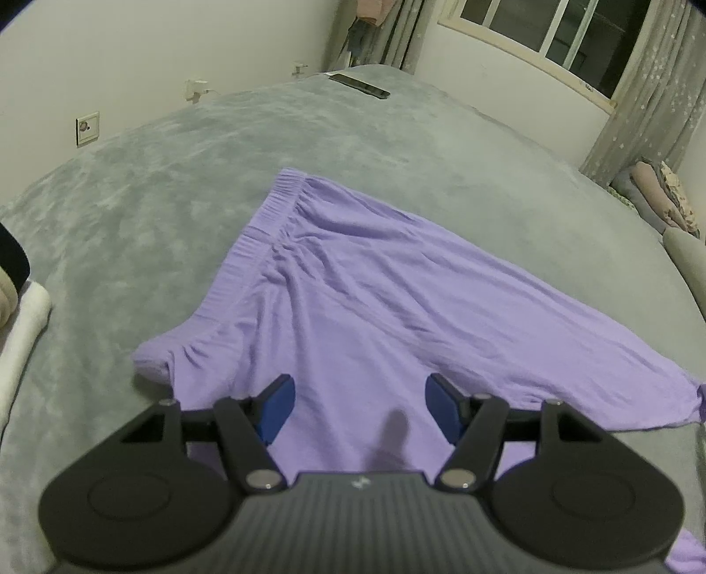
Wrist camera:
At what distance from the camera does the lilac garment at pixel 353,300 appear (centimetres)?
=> 21.5
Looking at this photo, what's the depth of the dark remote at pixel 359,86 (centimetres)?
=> 73.7
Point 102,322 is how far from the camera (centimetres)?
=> 14.6
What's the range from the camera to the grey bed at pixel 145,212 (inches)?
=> 8.3
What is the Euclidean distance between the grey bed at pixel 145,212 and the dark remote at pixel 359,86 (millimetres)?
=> 743
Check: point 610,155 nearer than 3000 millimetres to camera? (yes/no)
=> yes
